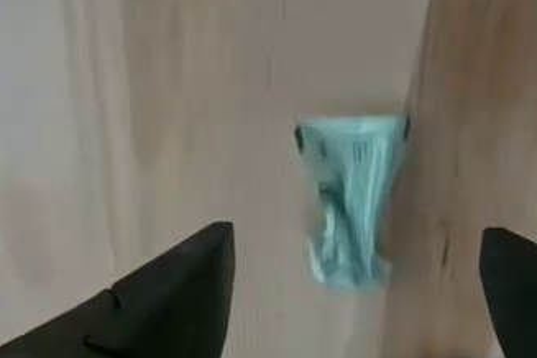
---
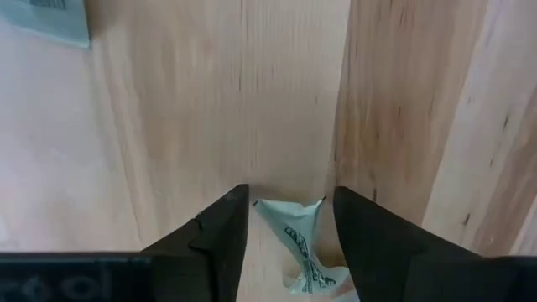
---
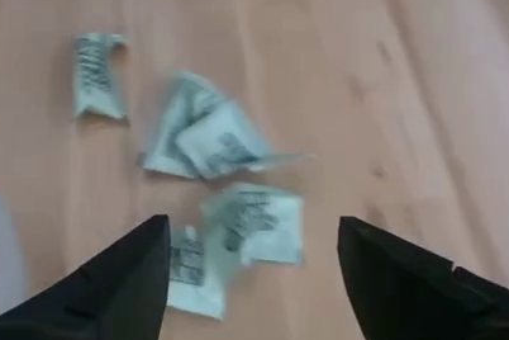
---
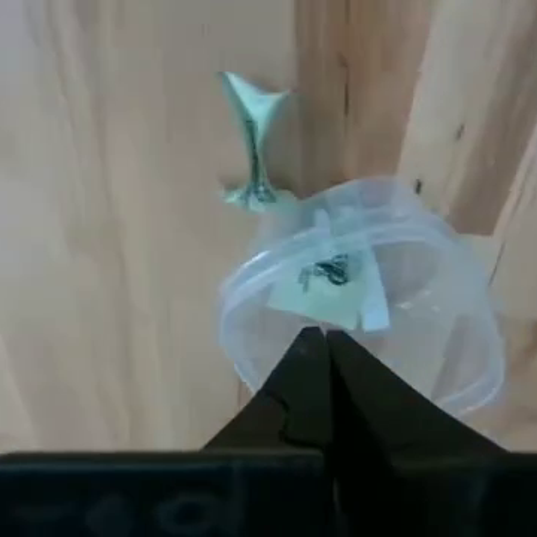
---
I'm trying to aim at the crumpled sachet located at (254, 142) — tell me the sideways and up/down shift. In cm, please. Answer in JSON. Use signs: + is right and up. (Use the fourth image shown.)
{"right_cm": -2.2, "up_cm": 4.0}

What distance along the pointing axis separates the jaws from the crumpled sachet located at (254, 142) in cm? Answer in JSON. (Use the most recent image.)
{"estimate_cm": 8.7}

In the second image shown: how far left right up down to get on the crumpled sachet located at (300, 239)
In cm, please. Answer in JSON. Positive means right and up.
{"right_cm": 0.2, "up_cm": -1.6}

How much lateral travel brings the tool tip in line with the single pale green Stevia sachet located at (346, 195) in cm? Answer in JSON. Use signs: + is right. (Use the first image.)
{"right_cm": -0.2}

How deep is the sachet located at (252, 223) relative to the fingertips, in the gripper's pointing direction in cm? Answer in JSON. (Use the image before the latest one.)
{"estimate_cm": 6.5}

